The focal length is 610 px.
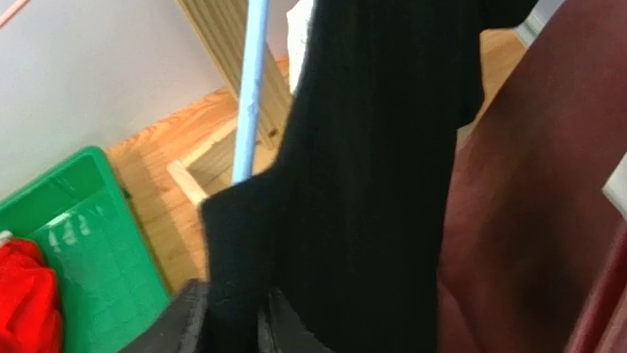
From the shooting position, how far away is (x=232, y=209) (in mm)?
123

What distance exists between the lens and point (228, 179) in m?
0.64

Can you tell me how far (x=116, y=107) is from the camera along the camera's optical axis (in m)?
0.66

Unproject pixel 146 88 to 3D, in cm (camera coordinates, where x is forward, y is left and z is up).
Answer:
(65.8, 18.4, 9.6)

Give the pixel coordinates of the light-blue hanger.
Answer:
(256, 38)

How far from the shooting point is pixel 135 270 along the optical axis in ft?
2.01

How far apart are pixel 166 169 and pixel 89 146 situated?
8.8cm

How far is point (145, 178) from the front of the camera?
0.67 m

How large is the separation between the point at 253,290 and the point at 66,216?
0.61 m

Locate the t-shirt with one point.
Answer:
[405,109]

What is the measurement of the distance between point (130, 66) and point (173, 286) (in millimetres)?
234

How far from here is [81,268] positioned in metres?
0.63

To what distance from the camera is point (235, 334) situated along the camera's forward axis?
0.386 ft

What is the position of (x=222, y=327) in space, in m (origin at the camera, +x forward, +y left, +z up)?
(0.118, 0.018, -0.030)

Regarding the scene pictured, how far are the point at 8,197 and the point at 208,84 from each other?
0.836 feet

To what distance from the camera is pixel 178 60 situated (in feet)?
2.14
